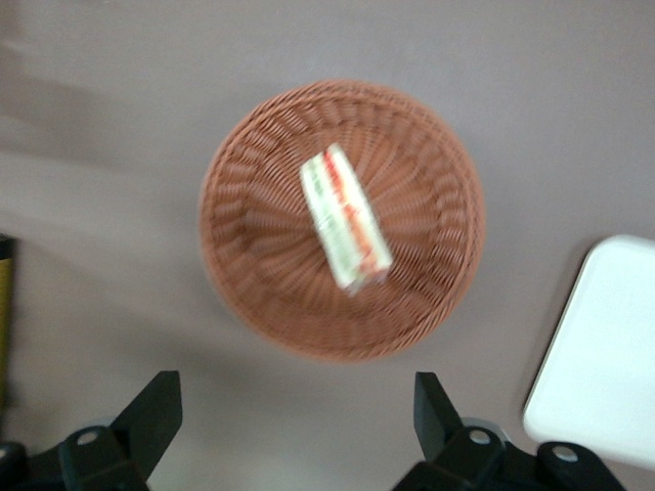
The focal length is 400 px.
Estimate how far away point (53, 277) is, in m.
0.50
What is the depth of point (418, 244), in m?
0.45
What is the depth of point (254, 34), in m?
0.42
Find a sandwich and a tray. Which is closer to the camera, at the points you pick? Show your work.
Sandwich: at (345, 216), depth ≈ 36.8 cm
Tray: at (603, 354), depth ≈ 47.7 cm
Compare the depths: 36.8 < 47.7
Closer: sandwich
